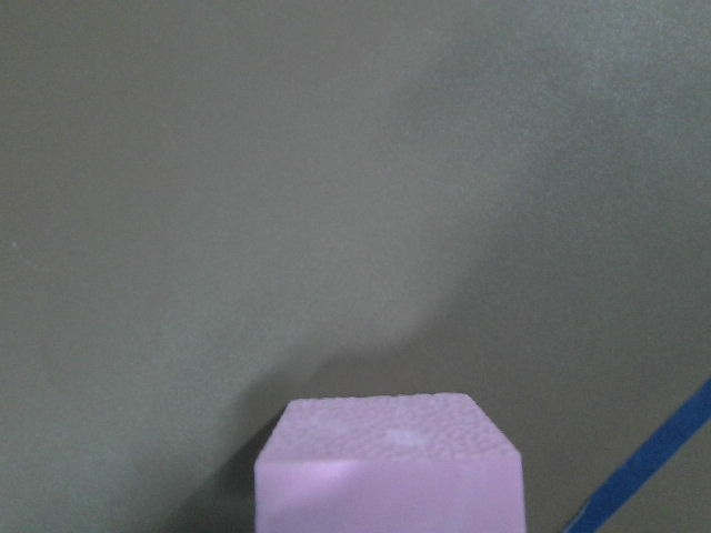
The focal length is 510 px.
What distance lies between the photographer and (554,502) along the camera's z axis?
177mm

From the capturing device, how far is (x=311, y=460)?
11.7cm

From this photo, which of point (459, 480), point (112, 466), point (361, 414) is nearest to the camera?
point (459, 480)

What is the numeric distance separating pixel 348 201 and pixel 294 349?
55 millimetres

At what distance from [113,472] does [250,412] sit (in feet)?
0.17

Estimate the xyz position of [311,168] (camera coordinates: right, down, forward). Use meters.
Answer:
(-0.016, -0.034, 0.180)

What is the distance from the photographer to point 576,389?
178 millimetres

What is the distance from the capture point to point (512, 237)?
18.0cm

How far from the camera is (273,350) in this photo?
17.8 cm

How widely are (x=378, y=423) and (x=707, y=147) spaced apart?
15.1cm

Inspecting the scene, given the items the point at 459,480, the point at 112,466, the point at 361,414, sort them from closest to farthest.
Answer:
the point at 459,480, the point at 361,414, the point at 112,466

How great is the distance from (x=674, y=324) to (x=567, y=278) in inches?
1.62

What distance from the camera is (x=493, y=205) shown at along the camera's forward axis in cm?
18.0

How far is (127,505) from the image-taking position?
0.18 metres

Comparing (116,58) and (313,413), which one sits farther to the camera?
(116,58)

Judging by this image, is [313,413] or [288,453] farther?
[313,413]

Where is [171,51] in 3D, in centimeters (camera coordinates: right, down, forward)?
(-6.5, -7.6, 18.2)

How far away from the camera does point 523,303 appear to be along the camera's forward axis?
0.18 metres

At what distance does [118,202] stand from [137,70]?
4.7 centimetres

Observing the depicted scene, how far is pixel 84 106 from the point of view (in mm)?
181

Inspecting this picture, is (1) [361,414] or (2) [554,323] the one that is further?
(2) [554,323]

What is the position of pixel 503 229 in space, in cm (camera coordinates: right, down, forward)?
(5.2, -1.2, 18.0)

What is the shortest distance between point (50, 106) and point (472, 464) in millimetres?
181
